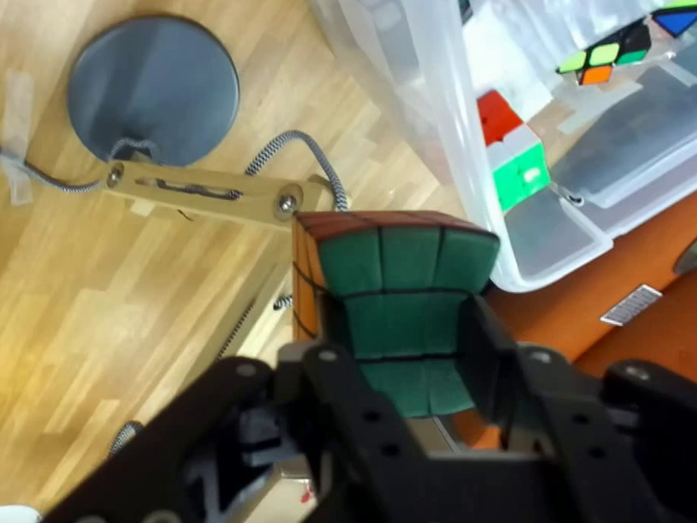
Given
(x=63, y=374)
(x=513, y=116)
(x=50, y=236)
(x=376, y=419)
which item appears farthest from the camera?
(x=63, y=374)

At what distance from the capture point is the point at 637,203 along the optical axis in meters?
0.397

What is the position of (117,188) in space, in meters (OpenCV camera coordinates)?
(-0.184, -0.058, 0.428)

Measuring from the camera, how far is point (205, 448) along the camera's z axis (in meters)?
0.094

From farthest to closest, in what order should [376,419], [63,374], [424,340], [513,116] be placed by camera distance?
[63,374] > [513,116] > [424,340] > [376,419]

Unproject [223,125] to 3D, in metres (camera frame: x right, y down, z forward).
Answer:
(-0.117, -0.127, 0.513)

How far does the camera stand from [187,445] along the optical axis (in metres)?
0.093

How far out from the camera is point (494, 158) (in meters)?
0.351

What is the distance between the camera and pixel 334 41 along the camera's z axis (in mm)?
476

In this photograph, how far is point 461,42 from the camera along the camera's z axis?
0.214 m

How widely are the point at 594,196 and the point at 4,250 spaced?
500 mm

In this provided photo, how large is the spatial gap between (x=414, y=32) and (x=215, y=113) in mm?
325

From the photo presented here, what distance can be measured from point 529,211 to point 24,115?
40.1 cm

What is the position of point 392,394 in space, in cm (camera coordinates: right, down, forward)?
(1.2, 3.9, 16.2)

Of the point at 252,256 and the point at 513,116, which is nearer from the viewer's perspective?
the point at 513,116

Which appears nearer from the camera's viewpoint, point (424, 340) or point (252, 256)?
point (424, 340)

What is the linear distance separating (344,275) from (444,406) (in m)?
0.051

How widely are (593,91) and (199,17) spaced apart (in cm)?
30.3

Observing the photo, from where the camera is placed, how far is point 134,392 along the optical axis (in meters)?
0.724

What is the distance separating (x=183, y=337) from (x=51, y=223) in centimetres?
24.8

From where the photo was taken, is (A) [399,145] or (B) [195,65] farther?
(A) [399,145]

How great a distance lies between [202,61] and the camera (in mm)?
460

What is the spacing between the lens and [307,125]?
22.34 inches
